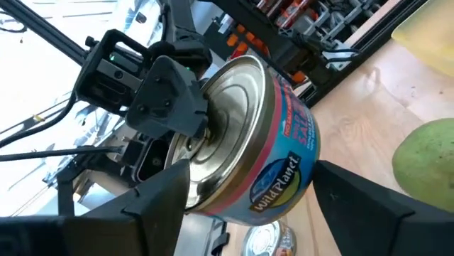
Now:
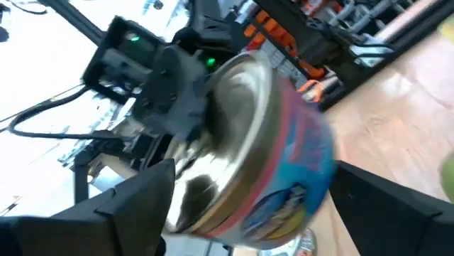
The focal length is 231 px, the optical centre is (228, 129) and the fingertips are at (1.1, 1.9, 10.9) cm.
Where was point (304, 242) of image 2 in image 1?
[283, 240]
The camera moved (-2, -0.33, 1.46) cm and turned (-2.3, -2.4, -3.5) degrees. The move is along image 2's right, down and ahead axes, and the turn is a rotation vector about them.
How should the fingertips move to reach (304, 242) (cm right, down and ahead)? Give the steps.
Match in image 1: (283, 240)
Lens distortion: small
Without the rotation = (283, 240) rotated by (2.3, 2.4, 3.5) degrees = (286, 233)
Shift in x = 286 - 304 = -18 px
Pixels from centre = 286 - 228 = 58 px
Depth = (focal length · move right - pixels from centre · move ahead) / shift = (231 · (-2) - 58 · 1.46) / (-18) = (-462 - 84.68) / (-18) = -546.68 / (-18) = 30.4 cm
Right of the camera ≈ 10.1 cm
Down from the camera ≈ 15.0 cm
Offset = (right, down, depth) - fingertips = (10.1, 15.0, 30.4) - (1.1, 1.9, 10.9) = (9.0, 13.1, 19.5) cm
Between the fingers? no
